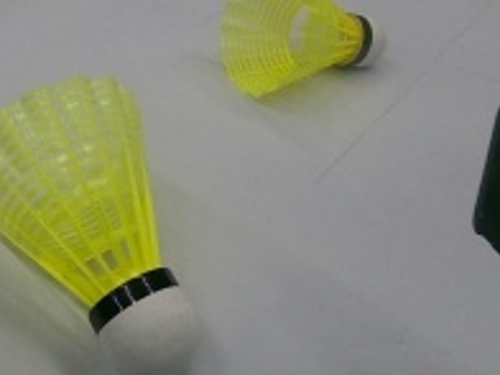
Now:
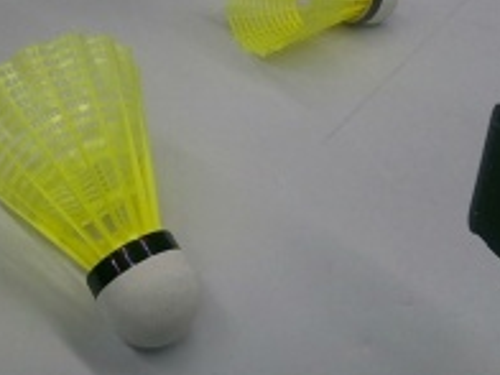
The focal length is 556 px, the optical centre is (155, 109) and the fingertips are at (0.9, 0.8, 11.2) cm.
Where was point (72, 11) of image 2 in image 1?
[72, 50]
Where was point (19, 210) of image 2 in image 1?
[22, 246]
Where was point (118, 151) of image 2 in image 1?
[121, 190]
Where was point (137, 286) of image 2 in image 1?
[139, 323]
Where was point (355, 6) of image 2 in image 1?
[345, 50]
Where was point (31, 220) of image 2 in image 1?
[35, 256]
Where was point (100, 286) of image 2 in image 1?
[102, 323]
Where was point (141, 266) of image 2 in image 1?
[142, 303]
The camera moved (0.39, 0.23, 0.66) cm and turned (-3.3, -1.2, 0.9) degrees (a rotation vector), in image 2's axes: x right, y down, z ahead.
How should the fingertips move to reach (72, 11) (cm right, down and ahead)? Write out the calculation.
Match in image 1: (72, 50)
Lens distortion: small, but the parallax is too slight for a reliable depth
Depth ~ 29.1 cm
Right of the camera = (x - centre x) * depth / focal length = (72 - 155) * 29.1 / 556 = -4.3 cm
Down from the camera = (y - centre y) * depth / focal length = (11 - 109) * 29.1 / 556 = -5.1 cm
From the fingertips = (right, down, depth) - fingertips = (-4.3, -5.1, 29.1) - (0.9, 0.8, 11.2) = (-5.2, -5.9, 17.9) cm
Between the fingers? no
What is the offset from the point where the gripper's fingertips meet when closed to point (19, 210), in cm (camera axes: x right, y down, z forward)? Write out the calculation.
Match in image 1: (22, 246)
Lens distortion: small
With the camera's turn undone = (22, 246) rotated by (3.3, 1.2, -0.9) degrees = (38, 214)
Shift in x = 38 - 19 = 19 px
Pixels from centre = 38 - 155 = -117 px
Depth = (focal length * move right - pixels from centre * move ahead) / shift = (556 * 0.39 - (-117) * 0.66) / 19 = (216.84 - (-77.22)) / 19 = 294.06 / 19 = 15.5 cm
Right of the camera = (x - centre x) * depth / focal length = (19 - 155) * 15.5 / 556 = -3.8 cm
Down from the camera = (y - centre y) * depth / focal length = (210 - 109) * 15.5 / 556 = 2.8 cm
From the fingertips = (right, down, depth) - fingertips = (-3.8, 2.8, 15.5) - (0.9, 0.8, 11.2) = (-4.7, 2.0, 4.3) cm
Between the fingers? no
